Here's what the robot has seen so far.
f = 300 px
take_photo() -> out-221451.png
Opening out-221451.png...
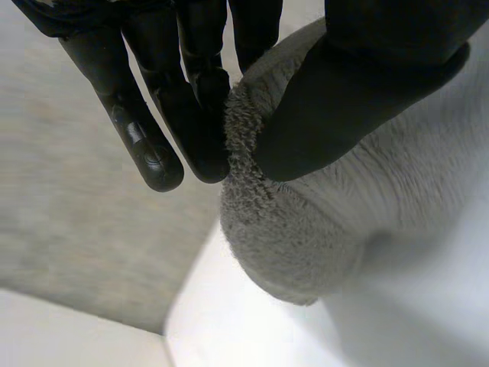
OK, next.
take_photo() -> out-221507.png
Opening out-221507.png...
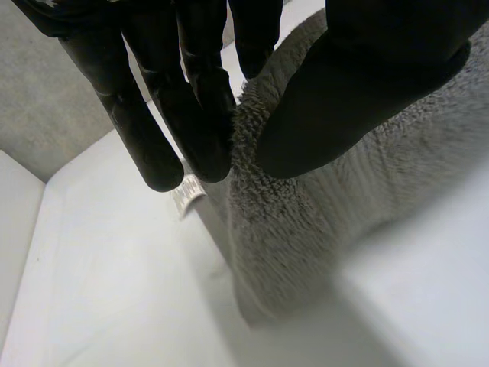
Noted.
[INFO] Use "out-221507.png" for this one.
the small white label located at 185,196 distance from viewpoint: 37.1 cm.
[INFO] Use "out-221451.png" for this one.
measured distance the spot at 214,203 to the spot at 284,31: 45.8 cm.
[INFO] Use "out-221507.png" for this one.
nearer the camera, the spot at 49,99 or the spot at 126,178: The spot at 126,178.
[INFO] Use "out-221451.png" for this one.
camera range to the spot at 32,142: 54.1 cm.
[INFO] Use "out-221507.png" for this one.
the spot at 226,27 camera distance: 71.1 cm.
